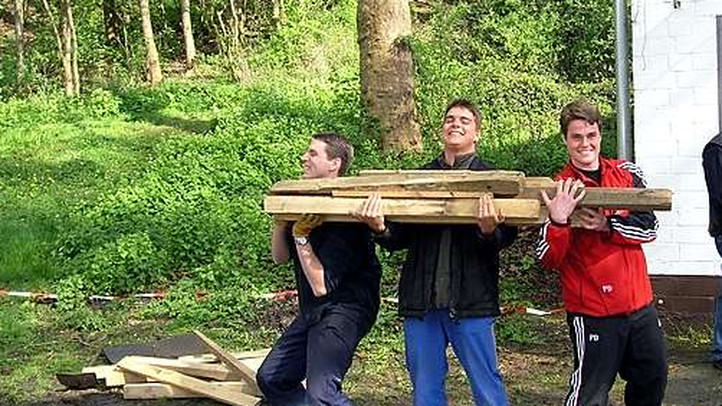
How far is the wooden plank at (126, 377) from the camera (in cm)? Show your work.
Opposite edges: (100, 378), (143, 374)
Physical span ≈ 31.0 cm
Span in pixels = sqrt((143 - 100)^2 + (378 - 374)^2) = 43 px
Focal length ≈ 1080 px
Distance = focal length * physical span / span in pixels = 1080 * 31.0 / 43 = 778.6 cm
